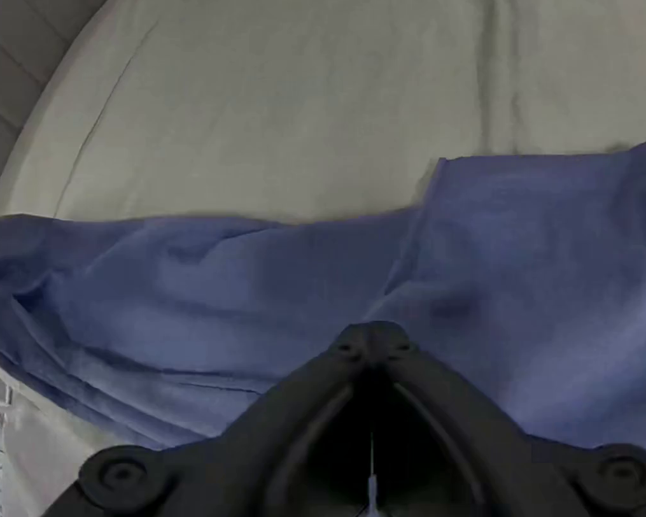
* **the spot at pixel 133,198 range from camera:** 0.300 meters
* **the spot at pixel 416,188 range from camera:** 0.185 meters
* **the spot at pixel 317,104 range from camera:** 0.235 meters
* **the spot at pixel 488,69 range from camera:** 0.184 meters
